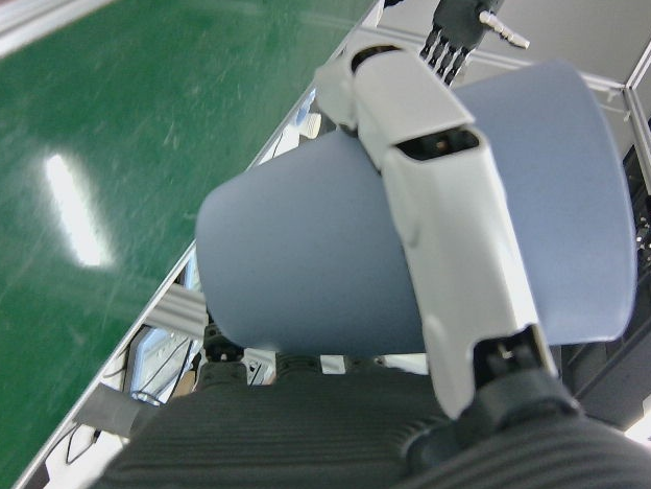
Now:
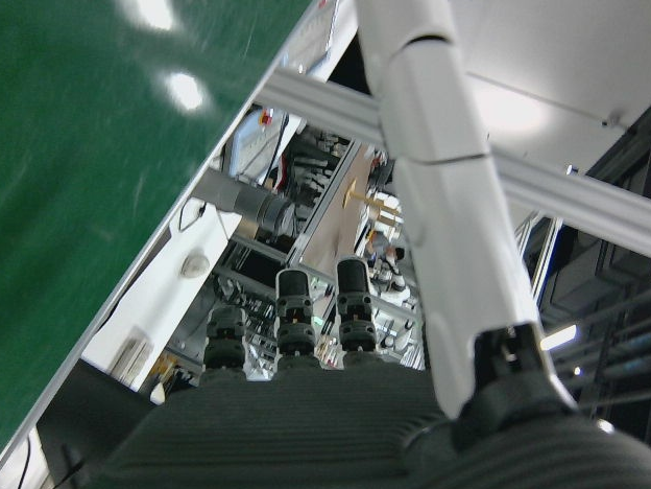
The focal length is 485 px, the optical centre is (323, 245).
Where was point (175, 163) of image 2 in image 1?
[4, 462]
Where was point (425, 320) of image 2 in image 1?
moved
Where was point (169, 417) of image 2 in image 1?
on the gripper
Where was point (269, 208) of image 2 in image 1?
hidden
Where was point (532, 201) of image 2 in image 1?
hidden
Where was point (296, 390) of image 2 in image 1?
on the gripper
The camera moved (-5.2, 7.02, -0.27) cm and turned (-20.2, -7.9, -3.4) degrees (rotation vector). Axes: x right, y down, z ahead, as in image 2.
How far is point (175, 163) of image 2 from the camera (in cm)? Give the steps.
In image 1: (4, 462)
Lens distortion: small
Without the rotation = (4, 462) rotated by (20.2, 7.9, 3.4) degrees = (107, 256)
Disparity in y = 256 - 163 = 93 px
Pixels from centre = 256 - 245 = 11 px
Depth = (focal length · move down - pixels from centre · move ahead) / disparity = (485 · 7.02 - 11 · (-0.27)) / 93 = (3404.7 - (-2.97)) / 93 = 3407.67 / 93 = 36.6 cm
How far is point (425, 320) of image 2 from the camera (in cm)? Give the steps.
In image 1: it moved, so can't triangulate
Depth ≈ 13.1 cm
